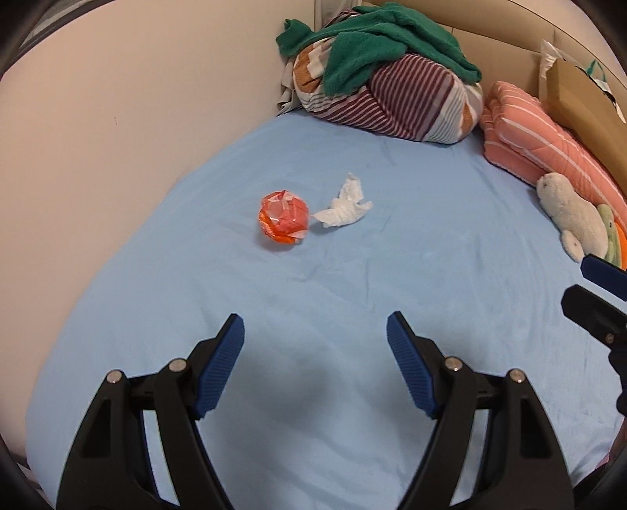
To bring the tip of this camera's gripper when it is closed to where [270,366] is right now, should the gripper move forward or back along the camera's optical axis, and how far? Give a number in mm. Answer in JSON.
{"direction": "forward", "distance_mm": 116}

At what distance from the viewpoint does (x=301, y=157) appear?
48.7cm

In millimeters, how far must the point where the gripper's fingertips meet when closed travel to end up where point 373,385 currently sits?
158

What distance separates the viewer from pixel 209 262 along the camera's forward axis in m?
0.334

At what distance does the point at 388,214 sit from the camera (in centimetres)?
37.6

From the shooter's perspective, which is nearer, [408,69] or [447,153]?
[408,69]

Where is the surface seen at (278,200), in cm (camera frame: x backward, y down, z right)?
(-31.0, -7.3, -4.9)

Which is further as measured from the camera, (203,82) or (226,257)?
(203,82)

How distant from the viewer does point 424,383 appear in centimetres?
6.5

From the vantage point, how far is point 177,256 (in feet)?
1.129

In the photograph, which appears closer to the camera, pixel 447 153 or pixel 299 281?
pixel 299 281

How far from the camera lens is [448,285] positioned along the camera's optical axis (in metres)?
0.295

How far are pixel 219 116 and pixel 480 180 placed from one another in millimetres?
647

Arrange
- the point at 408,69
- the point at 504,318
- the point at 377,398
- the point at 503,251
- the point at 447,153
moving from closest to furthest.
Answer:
the point at 377,398 → the point at 504,318 → the point at 503,251 → the point at 408,69 → the point at 447,153

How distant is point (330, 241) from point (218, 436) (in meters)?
0.298

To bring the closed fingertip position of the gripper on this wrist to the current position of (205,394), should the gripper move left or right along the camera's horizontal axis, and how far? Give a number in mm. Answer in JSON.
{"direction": "left", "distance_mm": 36}

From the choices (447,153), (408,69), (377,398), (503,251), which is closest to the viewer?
(377,398)

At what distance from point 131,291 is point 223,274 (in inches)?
6.98

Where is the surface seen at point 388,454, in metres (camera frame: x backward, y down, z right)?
(-0.181, 0.209, 0.077)

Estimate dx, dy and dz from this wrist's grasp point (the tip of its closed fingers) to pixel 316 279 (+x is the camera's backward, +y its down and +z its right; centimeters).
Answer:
(-18.0, -0.4, 0.2)

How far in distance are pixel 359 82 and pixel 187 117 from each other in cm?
41.1

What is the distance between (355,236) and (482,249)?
0.217m

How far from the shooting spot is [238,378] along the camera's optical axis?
0.237 meters

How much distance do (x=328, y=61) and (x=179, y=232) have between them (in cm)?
51.8

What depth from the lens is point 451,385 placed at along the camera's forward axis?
0.060 metres

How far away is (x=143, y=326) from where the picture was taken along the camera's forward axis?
0.895ft

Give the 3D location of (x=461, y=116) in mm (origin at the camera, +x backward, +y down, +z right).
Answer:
(-435, -339, 356)
